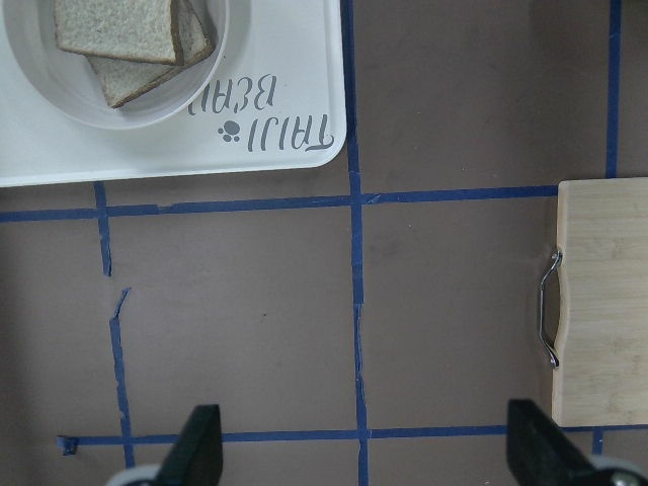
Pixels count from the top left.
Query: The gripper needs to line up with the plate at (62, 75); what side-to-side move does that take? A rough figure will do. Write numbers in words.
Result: Left twenty-six centimetres.
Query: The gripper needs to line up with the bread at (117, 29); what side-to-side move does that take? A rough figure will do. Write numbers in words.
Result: Left nineteen centimetres.
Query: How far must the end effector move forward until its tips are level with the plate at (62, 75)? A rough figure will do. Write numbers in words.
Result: Twenty-nine centimetres.
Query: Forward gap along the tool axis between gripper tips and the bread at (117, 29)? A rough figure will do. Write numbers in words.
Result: Twenty-six centimetres.
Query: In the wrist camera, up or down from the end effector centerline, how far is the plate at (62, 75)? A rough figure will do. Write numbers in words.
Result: Up nineteen centimetres.
